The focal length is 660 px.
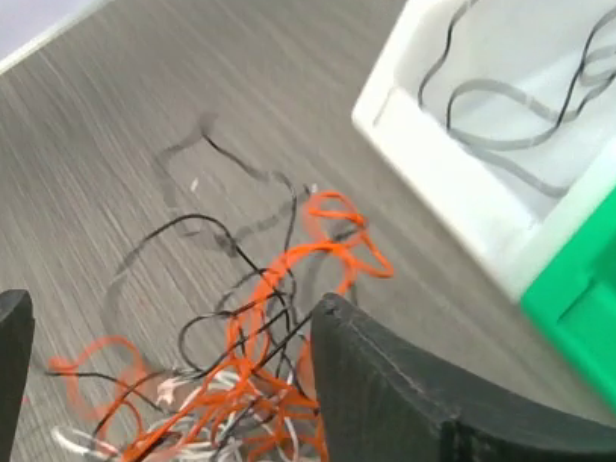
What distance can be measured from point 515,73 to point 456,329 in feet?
0.453

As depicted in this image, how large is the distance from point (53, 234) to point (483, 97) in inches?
9.71

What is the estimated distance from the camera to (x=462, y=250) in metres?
0.309

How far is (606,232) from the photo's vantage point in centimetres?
23.2

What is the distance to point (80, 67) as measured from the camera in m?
0.458

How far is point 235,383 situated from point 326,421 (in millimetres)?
157

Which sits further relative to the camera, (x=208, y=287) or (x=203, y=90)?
(x=203, y=90)

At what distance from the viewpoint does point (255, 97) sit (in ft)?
1.297

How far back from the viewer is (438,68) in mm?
315

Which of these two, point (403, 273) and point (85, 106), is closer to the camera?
point (403, 273)

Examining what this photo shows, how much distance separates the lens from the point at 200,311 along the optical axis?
31.9 centimetres

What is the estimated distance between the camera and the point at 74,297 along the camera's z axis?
0.340 meters

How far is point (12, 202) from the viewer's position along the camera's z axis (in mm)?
394

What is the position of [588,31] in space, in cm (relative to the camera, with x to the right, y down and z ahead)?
(13.4, -9.8, 35.0)

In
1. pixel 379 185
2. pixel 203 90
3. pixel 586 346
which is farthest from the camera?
pixel 203 90

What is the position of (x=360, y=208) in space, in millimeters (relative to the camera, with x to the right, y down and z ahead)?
(24, -11, 334)

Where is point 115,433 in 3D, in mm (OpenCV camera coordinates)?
(-88, 94, 291)

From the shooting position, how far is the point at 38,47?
19.21 inches

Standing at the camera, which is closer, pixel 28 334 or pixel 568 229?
pixel 28 334

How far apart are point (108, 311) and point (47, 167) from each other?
129 millimetres

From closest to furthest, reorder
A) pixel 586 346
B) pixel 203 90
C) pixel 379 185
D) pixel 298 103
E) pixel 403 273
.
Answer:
pixel 586 346
pixel 403 273
pixel 379 185
pixel 298 103
pixel 203 90

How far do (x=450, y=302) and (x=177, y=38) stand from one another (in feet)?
0.879

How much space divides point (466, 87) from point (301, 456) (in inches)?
7.53
